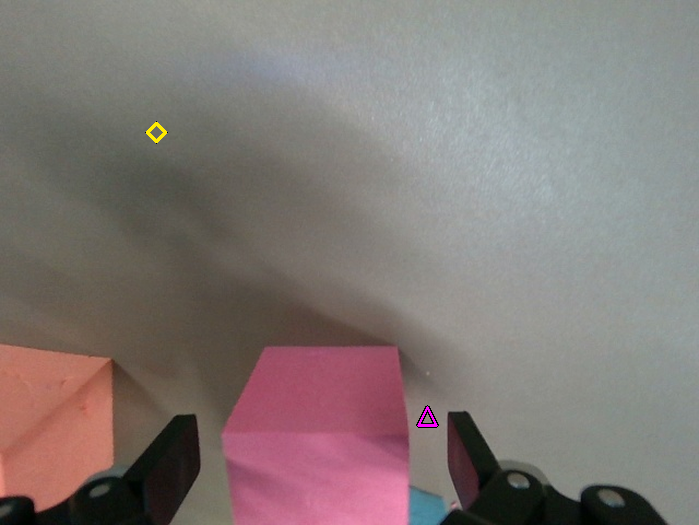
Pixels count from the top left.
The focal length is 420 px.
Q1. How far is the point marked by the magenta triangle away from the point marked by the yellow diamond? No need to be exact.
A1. about 0.16m

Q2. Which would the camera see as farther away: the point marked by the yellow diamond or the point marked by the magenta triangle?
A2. the point marked by the magenta triangle

